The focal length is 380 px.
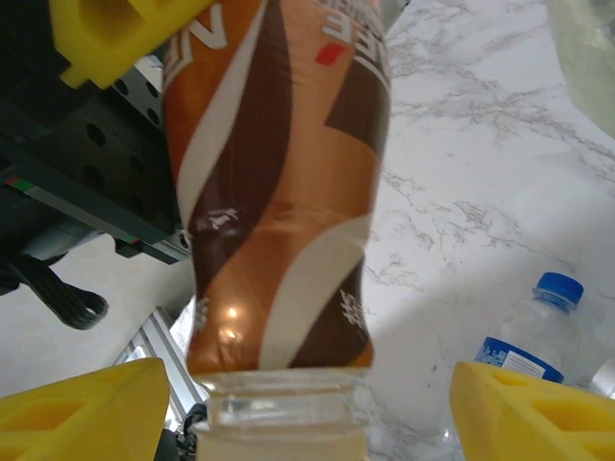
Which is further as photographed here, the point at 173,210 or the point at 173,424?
the point at 173,424

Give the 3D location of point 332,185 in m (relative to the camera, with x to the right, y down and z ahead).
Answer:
(0.005, -0.010, 0.076)

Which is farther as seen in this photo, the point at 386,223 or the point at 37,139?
the point at 386,223

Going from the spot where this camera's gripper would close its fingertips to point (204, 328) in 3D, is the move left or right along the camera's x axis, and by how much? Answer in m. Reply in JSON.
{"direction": "left", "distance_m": 0.020}

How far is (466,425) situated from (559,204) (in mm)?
344

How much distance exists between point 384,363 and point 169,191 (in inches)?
12.49

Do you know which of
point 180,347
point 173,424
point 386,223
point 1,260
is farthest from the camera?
point 180,347

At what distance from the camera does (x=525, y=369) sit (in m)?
0.27

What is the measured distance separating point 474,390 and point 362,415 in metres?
0.32

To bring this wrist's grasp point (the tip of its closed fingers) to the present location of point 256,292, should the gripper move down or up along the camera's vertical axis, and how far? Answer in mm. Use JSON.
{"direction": "up", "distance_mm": 25}

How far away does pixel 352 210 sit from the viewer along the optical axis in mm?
79

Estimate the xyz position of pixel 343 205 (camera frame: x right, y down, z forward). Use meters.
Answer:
(0.007, -0.006, 0.077)

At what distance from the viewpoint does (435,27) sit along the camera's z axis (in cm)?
56.3

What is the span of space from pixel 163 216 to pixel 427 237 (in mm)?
347

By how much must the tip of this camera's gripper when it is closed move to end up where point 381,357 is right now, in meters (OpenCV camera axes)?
(0.076, 0.091, 0.293)

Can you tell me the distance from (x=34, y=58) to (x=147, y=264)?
580 millimetres

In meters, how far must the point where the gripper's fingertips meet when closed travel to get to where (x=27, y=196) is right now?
0.09

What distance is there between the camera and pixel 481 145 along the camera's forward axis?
1.409 feet

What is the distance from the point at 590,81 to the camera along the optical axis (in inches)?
4.31

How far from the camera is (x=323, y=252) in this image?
0.07m

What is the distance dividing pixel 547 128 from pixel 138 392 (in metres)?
0.45

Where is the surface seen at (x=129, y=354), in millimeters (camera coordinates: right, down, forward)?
(-300, 204, 632)

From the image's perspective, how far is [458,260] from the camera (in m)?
0.39

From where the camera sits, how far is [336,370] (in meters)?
0.07

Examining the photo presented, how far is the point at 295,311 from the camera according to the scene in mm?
69

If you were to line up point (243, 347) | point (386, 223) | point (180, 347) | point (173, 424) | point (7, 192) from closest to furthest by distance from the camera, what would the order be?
point (243, 347) < point (7, 192) < point (386, 223) < point (173, 424) < point (180, 347)

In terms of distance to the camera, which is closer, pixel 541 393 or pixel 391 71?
pixel 541 393
